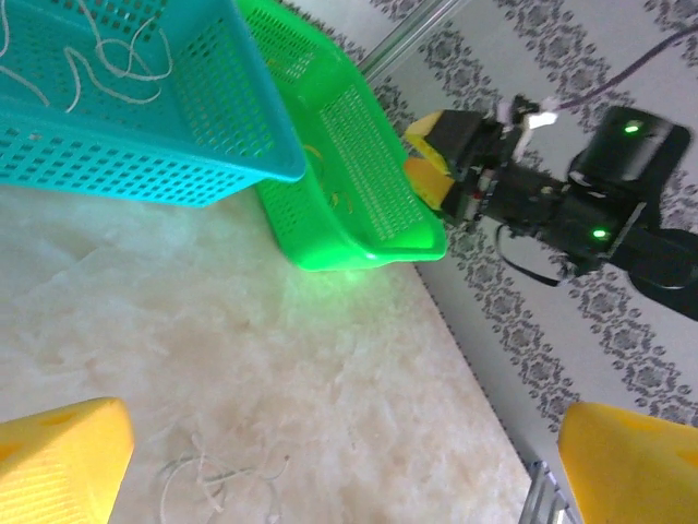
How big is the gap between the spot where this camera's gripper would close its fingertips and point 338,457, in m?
0.32

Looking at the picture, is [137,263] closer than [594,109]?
Yes

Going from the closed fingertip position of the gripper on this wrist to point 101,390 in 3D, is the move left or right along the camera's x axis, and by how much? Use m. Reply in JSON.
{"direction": "left", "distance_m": 0.152}

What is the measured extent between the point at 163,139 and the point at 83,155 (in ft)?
0.17

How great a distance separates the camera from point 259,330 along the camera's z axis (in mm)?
390

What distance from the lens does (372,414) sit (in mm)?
447

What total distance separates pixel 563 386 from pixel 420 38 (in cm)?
61.8

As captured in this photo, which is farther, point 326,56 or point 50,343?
point 326,56

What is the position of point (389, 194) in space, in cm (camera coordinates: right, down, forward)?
(6.9, -10.2, 62.0)

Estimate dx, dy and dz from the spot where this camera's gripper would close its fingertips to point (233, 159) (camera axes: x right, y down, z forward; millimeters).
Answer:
(-78, -110, 214)

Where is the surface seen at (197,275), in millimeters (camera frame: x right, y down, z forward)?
(-124, 9, 370)

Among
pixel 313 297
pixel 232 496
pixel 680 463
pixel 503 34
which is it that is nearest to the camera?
pixel 680 463

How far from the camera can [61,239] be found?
29.6cm

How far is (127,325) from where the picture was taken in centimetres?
30.1

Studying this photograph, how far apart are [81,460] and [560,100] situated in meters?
0.72

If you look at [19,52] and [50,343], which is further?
[19,52]

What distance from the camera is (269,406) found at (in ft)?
1.17

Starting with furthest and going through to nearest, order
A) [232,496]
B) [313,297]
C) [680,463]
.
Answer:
[313,297] → [232,496] → [680,463]

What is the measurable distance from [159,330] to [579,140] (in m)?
0.62

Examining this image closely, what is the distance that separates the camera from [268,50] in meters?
0.58

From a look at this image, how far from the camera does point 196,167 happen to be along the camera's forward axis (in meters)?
0.32

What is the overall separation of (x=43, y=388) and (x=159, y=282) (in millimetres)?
113

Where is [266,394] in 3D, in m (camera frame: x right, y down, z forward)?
(-0.063, 0.108, 0.361)

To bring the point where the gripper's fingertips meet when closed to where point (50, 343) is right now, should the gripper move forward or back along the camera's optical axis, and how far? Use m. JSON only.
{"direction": "forward", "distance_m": 0.167}

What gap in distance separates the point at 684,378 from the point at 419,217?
428mm

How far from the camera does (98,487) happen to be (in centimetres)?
8.4

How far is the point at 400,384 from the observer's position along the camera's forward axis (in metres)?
0.51
